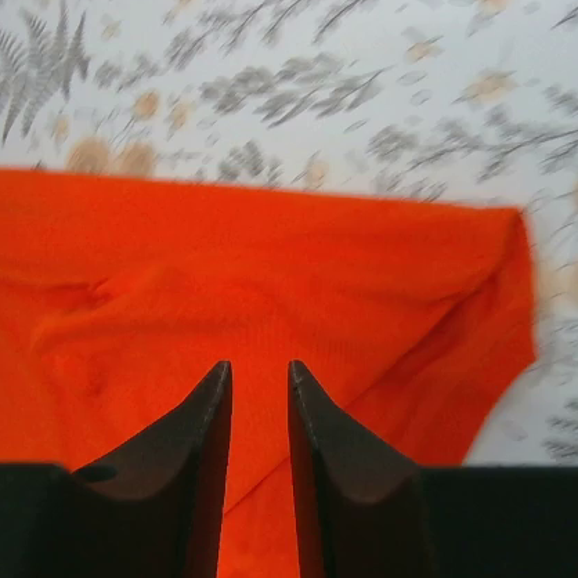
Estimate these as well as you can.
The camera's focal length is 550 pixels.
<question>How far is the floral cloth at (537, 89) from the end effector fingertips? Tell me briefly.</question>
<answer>About 186 millimeters straight-line.</answer>
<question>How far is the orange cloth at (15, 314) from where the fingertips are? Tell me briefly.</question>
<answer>roughly 273 millimeters</answer>
